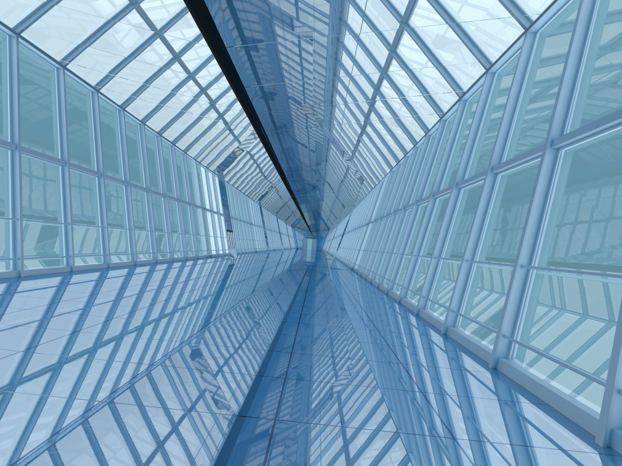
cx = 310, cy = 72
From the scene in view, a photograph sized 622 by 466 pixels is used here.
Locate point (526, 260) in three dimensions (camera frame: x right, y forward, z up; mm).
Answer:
(2167, 5176, -1891)

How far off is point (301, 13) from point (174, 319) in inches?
157

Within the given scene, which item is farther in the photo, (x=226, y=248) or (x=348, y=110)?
(x=226, y=248)

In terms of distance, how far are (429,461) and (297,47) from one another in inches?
227

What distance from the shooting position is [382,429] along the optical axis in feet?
9.58

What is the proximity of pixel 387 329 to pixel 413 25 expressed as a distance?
4.13 metres

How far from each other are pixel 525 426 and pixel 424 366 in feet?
5.10

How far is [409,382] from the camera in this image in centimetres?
404

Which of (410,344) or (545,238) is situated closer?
(410,344)

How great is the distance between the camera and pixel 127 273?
37.9ft

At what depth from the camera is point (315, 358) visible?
15.1 ft

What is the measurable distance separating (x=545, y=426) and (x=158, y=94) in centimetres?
1034

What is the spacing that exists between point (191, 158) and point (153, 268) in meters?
11.4

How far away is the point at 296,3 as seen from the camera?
635 centimetres

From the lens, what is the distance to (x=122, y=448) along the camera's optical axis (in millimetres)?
2356

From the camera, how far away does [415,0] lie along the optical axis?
6633 mm

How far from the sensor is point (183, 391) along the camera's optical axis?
10.8 ft

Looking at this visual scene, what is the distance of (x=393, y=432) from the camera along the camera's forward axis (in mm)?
2888

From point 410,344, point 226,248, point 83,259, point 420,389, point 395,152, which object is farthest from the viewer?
point 83,259

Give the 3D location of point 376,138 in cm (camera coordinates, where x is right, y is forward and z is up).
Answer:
(197, 1550, -198)

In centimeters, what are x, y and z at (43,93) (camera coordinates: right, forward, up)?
(-1966, 3779, -149)

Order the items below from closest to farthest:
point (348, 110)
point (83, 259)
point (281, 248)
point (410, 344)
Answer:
1. point (410, 344)
2. point (348, 110)
3. point (83, 259)
4. point (281, 248)

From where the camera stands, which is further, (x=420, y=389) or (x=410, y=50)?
(x=410, y=50)
